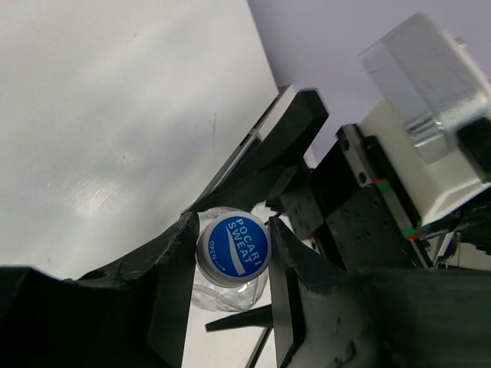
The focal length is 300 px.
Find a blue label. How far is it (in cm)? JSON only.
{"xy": [238, 241], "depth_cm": 12.4}
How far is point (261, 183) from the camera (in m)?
0.20
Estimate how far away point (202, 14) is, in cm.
48.4
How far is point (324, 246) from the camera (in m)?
0.20
